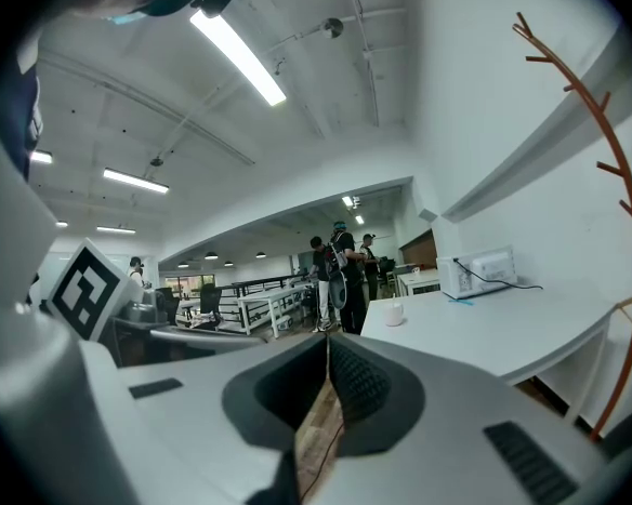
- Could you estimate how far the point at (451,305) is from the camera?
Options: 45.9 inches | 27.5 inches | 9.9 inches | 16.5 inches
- 27.5 inches
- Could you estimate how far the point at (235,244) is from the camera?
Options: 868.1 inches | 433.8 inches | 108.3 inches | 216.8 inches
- 216.8 inches
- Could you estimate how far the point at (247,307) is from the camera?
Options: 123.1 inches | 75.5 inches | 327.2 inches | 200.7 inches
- 123.1 inches
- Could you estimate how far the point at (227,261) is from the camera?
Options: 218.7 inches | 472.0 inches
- 218.7 inches
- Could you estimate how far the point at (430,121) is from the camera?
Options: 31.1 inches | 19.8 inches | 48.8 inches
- 48.8 inches
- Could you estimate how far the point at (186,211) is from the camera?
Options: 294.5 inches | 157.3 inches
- 157.3 inches
